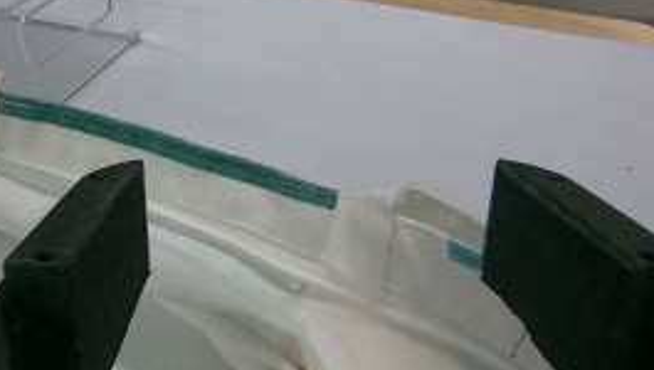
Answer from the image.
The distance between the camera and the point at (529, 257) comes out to 10 centimeters.
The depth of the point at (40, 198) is 21 centimeters.
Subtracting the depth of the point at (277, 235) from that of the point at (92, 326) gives -12 centimeters.
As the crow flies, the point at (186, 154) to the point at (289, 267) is 6 centimeters.
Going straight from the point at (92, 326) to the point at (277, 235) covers 12 centimeters.
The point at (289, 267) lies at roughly 19 centimeters from the camera.
